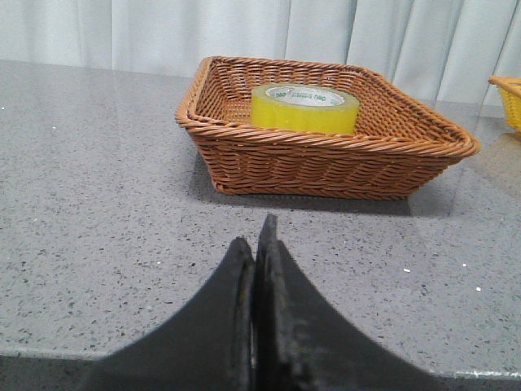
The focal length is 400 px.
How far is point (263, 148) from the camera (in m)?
0.29
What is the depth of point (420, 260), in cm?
27.5
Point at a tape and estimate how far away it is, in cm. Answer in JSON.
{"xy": [291, 106], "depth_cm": 37.1}
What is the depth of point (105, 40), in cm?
72.4
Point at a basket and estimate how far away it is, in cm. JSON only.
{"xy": [404, 142], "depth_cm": 29.2}
